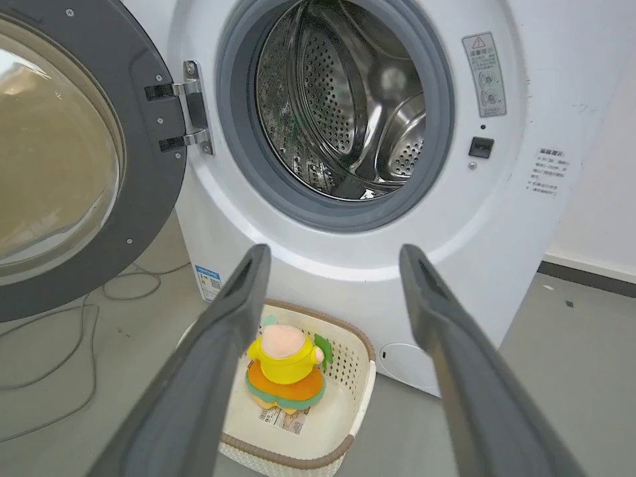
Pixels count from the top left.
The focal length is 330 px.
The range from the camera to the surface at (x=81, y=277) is forty-eight centimetres.
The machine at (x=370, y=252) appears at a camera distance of forty-nine centimetres.
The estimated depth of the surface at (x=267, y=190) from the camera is fifty-two centimetres.
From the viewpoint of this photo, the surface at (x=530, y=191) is thirty-three centimetres away.
